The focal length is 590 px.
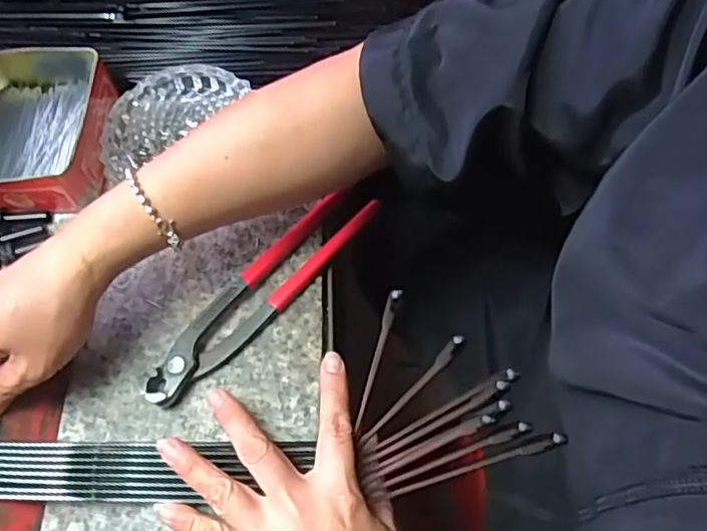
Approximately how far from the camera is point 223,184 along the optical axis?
318mm

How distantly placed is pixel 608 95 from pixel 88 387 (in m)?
0.338

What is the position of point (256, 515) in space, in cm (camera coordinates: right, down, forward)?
(-5.2, 13.1, 31.2)

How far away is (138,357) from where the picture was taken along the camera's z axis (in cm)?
38.2

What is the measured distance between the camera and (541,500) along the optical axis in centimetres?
42.2

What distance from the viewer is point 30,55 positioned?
44.7 cm

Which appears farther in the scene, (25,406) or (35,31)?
(35,31)

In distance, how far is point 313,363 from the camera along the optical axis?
380 mm

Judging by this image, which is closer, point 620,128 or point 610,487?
point 620,128

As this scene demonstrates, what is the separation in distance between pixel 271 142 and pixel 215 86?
0.178 meters

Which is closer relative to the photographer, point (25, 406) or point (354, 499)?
point (354, 499)

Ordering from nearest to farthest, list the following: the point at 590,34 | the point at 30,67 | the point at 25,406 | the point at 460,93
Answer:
1. the point at 590,34
2. the point at 460,93
3. the point at 25,406
4. the point at 30,67

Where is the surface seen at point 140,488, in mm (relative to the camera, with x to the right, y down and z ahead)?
(-122, 127, 333)

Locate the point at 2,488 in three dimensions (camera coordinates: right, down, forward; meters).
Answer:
(-0.196, 0.124, 0.321)

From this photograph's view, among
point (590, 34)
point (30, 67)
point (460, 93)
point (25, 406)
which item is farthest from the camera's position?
point (30, 67)

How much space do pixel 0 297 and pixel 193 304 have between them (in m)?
0.124

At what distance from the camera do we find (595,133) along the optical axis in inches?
10.93

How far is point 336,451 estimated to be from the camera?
326 mm

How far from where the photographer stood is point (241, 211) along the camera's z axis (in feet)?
1.101

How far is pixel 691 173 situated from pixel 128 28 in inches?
17.33

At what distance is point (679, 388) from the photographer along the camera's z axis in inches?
10.03

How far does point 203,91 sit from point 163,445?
274 mm

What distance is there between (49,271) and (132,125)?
186mm
